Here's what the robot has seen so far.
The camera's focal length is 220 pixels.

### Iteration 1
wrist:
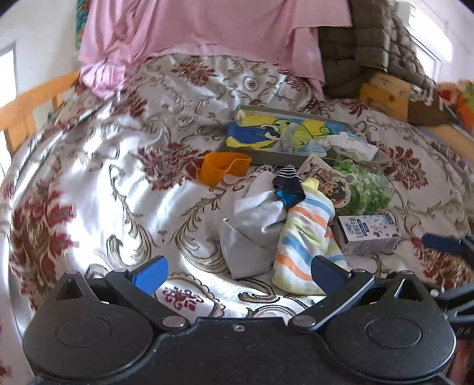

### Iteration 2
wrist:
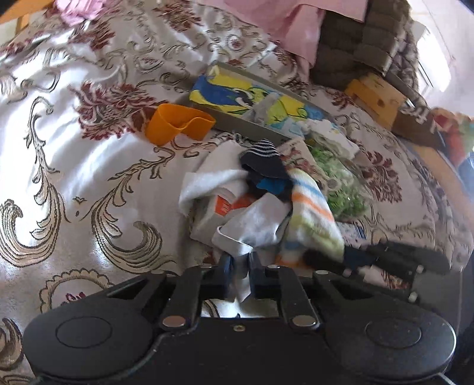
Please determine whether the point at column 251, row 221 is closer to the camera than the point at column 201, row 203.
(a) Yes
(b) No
(a)

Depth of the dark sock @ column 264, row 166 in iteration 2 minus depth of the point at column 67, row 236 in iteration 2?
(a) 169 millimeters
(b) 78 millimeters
(b)

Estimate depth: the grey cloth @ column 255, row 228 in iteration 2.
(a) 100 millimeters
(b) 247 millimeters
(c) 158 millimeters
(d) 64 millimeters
(c)

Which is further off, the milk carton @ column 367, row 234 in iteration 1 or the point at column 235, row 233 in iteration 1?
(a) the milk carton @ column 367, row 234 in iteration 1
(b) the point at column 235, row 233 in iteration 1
(a)

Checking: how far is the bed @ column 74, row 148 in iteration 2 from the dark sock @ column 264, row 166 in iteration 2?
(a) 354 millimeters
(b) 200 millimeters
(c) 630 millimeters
(b)

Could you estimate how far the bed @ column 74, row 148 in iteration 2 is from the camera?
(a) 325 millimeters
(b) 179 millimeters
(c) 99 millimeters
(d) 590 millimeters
(b)

